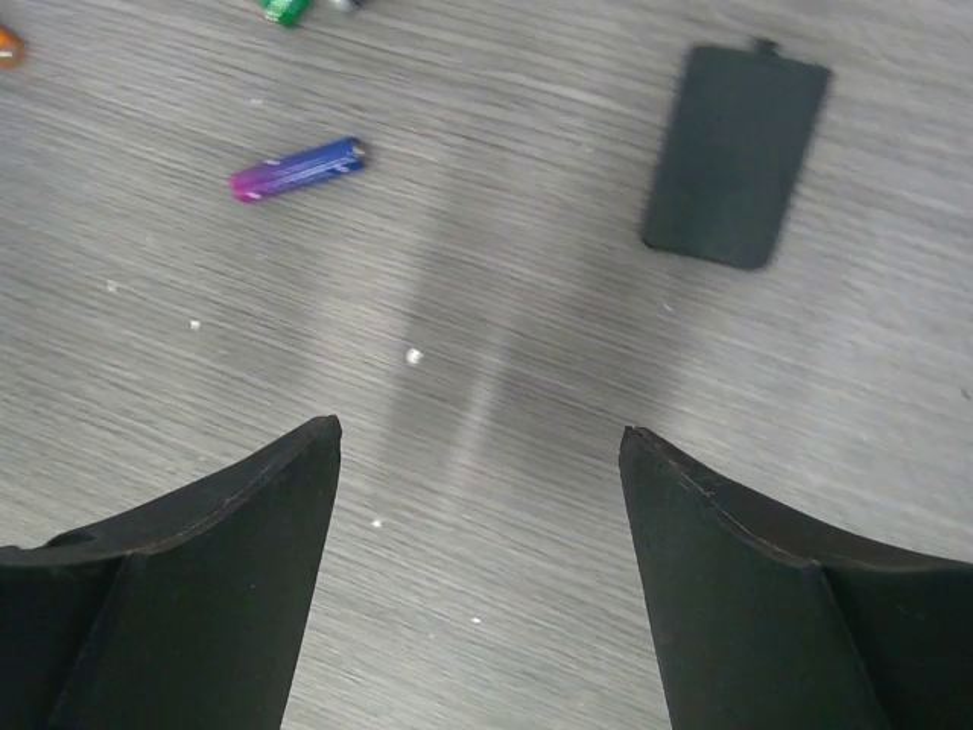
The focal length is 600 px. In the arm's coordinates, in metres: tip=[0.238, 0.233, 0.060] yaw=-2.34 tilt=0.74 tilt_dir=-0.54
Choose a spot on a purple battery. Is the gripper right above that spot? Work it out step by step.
Purple battery: pixel (297, 169)
Where the gripper would land: (508, 399)
Gap right in the image ≈ -0.064 m
Gap up in the image ≈ 0.072 m
Image right, in the arm's axes = (cos(yaw), sin(yaw)) = (cos(-2.34), sin(-2.34)) = (-0.696, -0.718)
Image up, in the arm's axes = (-sin(yaw), cos(yaw)) = (0.718, -0.696)
Move = gap right * image right + gap up * image up = -0.064 * (-0.696, -0.718) + 0.072 * (0.718, -0.696) = (0.096, -0.004) m
New position = tip + move = (0.238, 0.233) + (0.096, -0.004) = (0.334, 0.229) m
Length of the move = sqrt(0.096^2 + (-0.004)^2) = 0.096 m
Lined up (within 0.02 m)? 0.096 >= 0.02, so no
